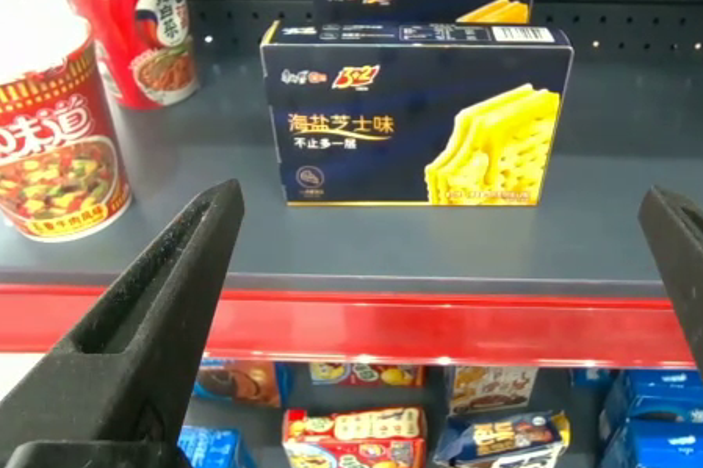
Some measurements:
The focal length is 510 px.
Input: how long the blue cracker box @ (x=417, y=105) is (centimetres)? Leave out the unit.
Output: 15.6
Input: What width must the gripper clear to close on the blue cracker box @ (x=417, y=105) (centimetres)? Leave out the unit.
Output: 10.2
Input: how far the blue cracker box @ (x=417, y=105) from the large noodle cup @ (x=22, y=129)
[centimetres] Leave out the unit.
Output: 19.5
